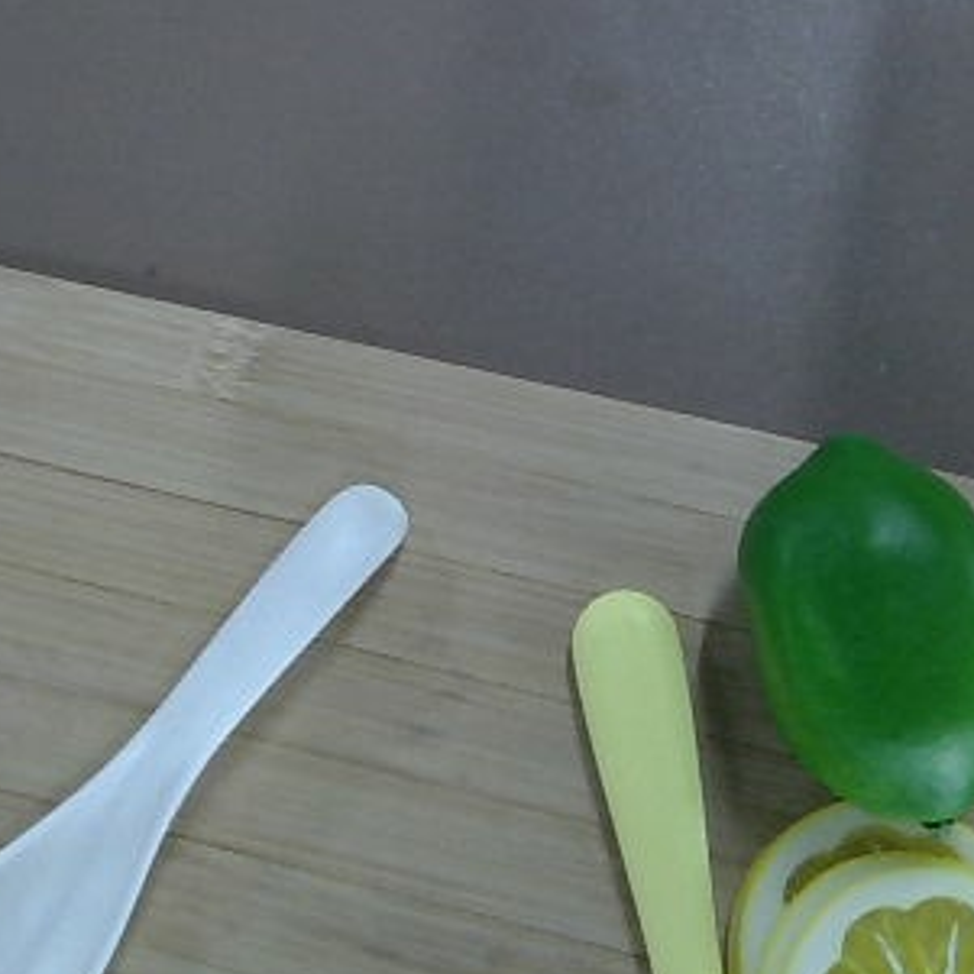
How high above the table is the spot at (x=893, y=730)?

0.057 metres

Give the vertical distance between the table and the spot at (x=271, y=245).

0.000 metres

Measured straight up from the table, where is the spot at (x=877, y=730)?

0.057 metres

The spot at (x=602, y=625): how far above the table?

0.021 metres

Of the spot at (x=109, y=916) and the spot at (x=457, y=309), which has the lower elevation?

The spot at (x=457, y=309)

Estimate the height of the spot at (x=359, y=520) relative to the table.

0.020 metres

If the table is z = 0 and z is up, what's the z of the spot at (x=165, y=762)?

0.024 metres

